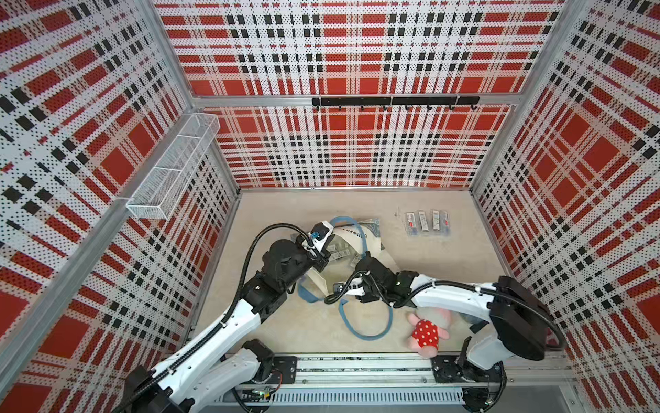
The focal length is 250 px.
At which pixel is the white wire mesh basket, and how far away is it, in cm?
(156, 198), 69.4 cm
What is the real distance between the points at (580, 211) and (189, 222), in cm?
125.5
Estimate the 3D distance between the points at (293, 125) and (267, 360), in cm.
82.5
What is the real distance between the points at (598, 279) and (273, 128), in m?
1.150
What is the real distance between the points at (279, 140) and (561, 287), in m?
1.130
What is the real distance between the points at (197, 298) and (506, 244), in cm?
123.7
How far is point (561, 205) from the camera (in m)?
0.778
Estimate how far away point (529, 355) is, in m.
0.447
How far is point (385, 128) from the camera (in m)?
1.038
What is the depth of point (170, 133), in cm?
80.5
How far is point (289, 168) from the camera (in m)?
1.202
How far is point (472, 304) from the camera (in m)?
0.479
